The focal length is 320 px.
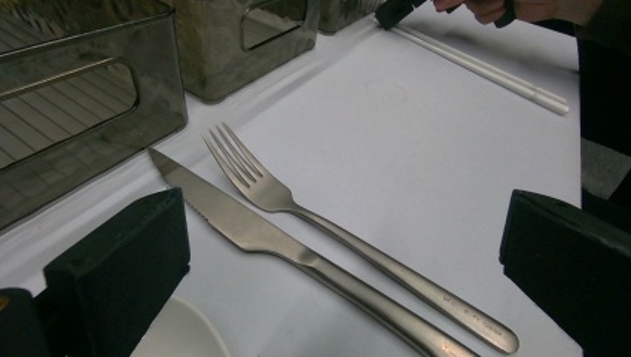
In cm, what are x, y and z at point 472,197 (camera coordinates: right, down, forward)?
(10.7, 1.3, 22.0)

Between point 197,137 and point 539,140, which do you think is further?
point 539,140

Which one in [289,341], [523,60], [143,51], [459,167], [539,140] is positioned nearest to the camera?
[289,341]

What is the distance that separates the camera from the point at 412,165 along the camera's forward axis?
23.3cm

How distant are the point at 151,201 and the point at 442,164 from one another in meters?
0.211

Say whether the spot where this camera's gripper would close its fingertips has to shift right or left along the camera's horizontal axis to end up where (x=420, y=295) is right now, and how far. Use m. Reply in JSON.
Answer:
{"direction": "right", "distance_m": 0.044}

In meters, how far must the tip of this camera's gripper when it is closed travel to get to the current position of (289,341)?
0.074

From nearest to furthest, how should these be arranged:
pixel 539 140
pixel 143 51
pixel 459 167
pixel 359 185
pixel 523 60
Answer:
pixel 143 51
pixel 359 185
pixel 459 167
pixel 539 140
pixel 523 60

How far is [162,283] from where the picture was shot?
7.6 cm

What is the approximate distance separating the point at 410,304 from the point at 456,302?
0.080 ft

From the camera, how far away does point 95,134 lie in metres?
0.170

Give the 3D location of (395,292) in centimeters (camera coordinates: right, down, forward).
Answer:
(4.1, 5.8, 16.5)

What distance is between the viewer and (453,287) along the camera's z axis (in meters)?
0.172

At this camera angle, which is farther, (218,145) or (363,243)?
(218,145)

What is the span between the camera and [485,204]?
0.714ft

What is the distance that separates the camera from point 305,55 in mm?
319

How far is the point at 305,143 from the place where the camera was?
0.233 meters

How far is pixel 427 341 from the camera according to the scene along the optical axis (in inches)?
5.79

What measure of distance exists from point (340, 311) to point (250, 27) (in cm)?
30.2

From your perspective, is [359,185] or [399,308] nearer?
[399,308]

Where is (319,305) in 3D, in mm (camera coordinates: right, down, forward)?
(2, 61, 155)

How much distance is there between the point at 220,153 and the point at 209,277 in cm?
8.8

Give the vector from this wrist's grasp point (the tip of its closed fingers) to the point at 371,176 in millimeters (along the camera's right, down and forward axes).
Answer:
(28, -9, 107)

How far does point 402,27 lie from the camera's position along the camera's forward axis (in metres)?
0.401

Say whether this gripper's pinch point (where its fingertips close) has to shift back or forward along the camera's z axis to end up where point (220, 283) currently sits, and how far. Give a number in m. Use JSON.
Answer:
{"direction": "forward", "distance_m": 0.042}

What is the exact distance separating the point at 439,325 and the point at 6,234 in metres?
0.215

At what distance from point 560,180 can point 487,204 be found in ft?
0.260
